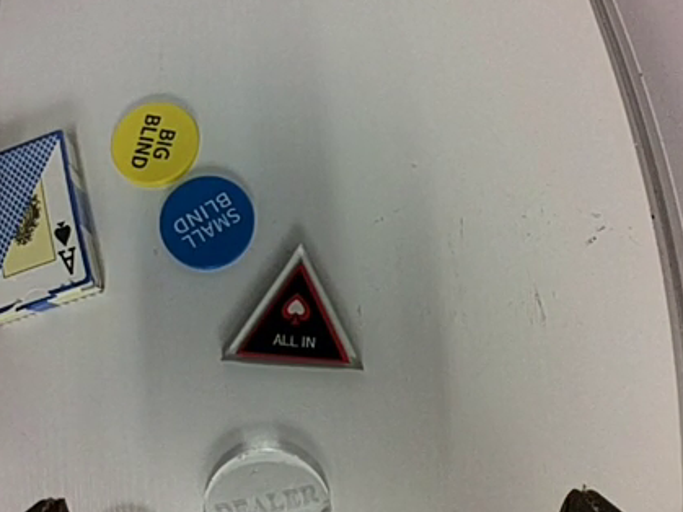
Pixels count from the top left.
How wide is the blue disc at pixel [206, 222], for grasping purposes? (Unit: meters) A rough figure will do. Probably around 0.05 m.
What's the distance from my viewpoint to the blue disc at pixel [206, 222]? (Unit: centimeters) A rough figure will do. Roughly 29 cm.
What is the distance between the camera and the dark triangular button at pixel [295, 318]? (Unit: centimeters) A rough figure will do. Maybe 28 cm.
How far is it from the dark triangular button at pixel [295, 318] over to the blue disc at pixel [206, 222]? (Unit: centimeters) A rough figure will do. Approximately 7 cm.
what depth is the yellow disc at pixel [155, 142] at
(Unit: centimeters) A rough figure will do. Around 30 cm.
